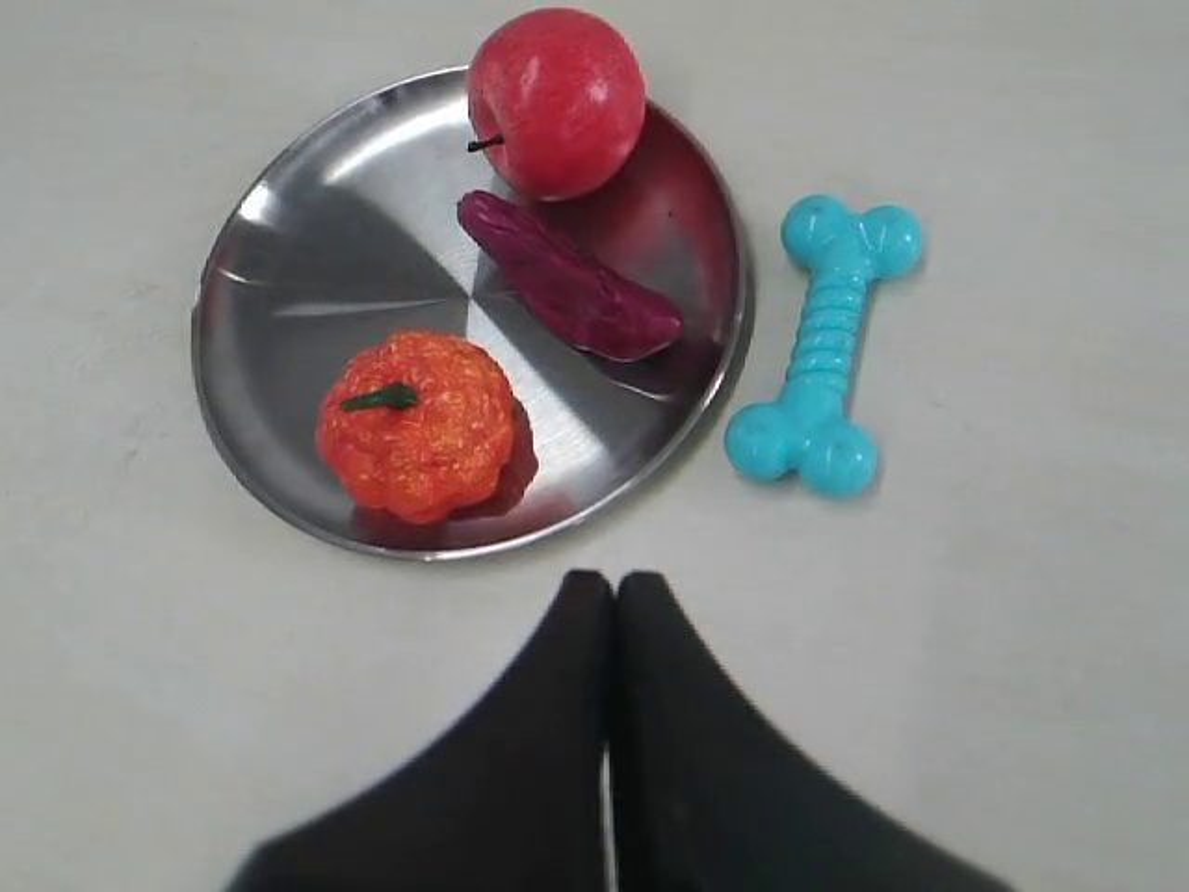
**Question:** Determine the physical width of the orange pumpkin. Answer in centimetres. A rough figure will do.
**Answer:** About 8 centimeters.

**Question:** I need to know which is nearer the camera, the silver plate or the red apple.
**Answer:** The red apple.

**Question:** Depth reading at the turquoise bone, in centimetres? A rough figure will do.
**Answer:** About 38 centimeters.

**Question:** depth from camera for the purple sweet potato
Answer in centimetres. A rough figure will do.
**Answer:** About 39 centimeters.

